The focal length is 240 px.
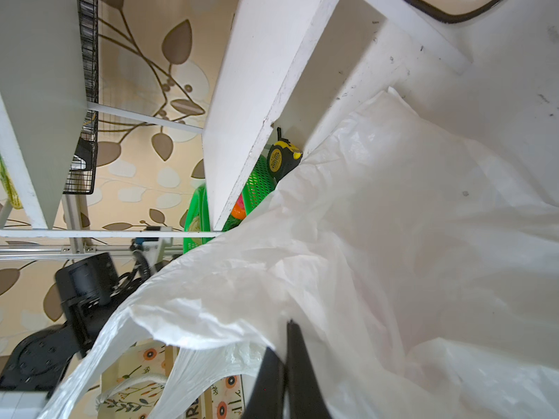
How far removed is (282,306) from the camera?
103 millimetres

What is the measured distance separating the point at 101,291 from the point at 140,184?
15.99 inches

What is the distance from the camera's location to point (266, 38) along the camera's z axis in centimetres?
21.0

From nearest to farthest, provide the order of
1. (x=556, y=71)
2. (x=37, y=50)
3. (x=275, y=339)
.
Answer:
(x=275, y=339) → (x=556, y=71) → (x=37, y=50)

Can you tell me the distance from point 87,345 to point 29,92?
32.4 centimetres

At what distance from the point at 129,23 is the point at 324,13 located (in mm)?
455

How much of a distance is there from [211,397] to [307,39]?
2.210 ft

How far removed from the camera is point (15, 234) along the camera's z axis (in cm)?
22.6

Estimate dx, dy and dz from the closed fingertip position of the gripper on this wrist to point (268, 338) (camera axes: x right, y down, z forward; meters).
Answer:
(-0.006, -0.005, -0.010)

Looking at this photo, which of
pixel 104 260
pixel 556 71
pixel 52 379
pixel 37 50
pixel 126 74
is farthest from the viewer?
pixel 126 74

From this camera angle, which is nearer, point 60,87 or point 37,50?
point 37,50

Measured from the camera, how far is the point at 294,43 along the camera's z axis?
166mm

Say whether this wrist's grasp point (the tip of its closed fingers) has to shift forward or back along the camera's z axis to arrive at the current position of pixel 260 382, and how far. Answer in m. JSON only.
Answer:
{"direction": "back", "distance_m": 0.030}

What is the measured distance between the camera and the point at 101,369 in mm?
127

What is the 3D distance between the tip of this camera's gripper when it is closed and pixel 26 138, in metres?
0.227

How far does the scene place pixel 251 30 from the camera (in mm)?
245

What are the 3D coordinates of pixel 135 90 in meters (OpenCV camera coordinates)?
(-0.309, -0.241, 0.509)

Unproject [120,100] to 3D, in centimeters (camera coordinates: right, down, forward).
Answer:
(-34.5, -22.3, 51.8)

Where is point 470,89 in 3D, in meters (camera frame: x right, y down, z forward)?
(0.173, -0.101, 0.204)

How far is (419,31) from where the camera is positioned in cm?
16.8

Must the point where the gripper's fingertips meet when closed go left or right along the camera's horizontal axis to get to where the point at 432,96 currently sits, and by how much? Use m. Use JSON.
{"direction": "right", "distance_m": 0.155}

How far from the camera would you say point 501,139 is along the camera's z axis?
184 millimetres

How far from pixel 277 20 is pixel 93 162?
43.6 cm

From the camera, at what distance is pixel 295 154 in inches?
16.28

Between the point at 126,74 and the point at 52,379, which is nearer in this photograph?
the point at 52,379

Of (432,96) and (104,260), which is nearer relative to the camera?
(432,96)

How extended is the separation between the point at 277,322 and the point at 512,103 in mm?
238
